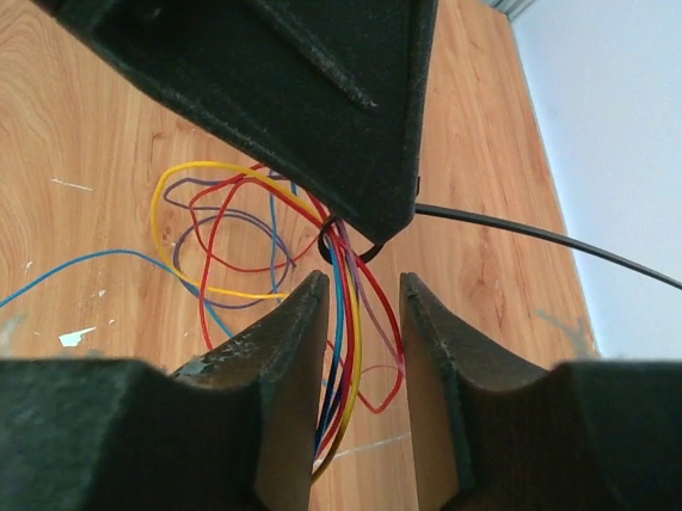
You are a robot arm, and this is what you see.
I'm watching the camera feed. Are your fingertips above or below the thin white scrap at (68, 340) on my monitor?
Above
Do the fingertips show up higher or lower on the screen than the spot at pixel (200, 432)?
Higher
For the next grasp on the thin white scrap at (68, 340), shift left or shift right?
Left
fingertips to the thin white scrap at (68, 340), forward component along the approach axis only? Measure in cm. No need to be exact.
3 cm
